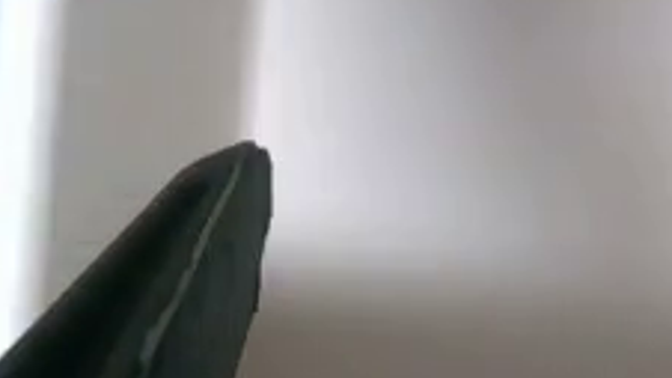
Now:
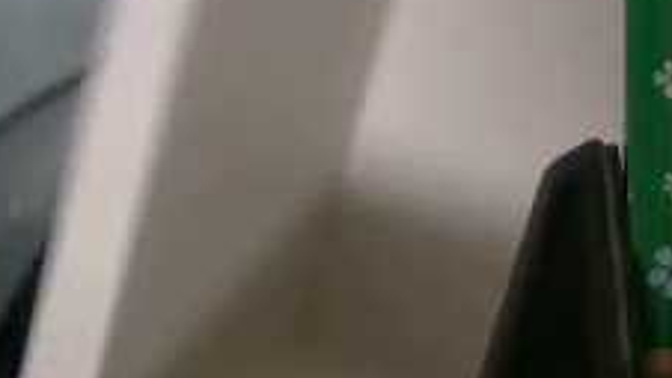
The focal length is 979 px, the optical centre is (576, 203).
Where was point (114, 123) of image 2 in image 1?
[6, 235]
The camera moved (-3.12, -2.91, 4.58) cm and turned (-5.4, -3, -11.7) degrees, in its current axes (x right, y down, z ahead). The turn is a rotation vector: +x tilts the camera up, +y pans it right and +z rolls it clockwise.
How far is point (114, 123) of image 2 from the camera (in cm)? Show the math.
In image 1: (6, 235)
Lens distortion: small
Without the rotation = (6, 235) rotated by (5.4, 3, 11.7) degrees = (83, 35)
Shift in y = 35 − 123 = -88 px
Pixels from centre = 35 − 203 = -168 px
Depth = (focal length × move down − pixels from centre × move ahead) ÷ shift = (979 × (-2.91) − (-168) × 4.58) ÷ (-88) = (-2848.89 − (-769.44)) ÷ (-88) = -2079.45 ÷ (-88) = 23.6 cm
